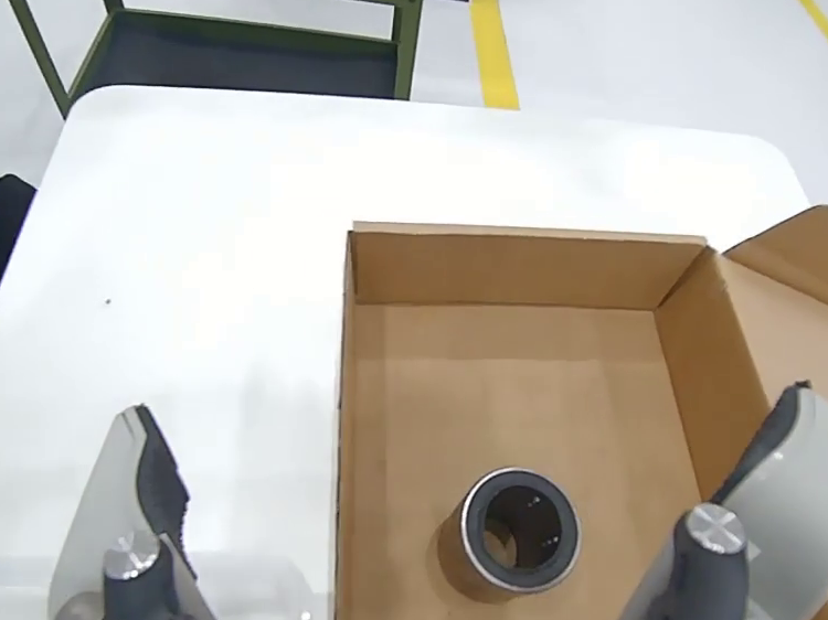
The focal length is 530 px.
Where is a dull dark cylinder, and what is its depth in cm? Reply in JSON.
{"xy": [511, 537], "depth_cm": 26.1}
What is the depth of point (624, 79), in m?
1.483
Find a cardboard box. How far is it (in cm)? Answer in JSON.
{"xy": [624, 367], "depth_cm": 33.3}
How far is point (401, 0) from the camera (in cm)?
82.3
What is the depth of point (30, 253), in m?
0.328
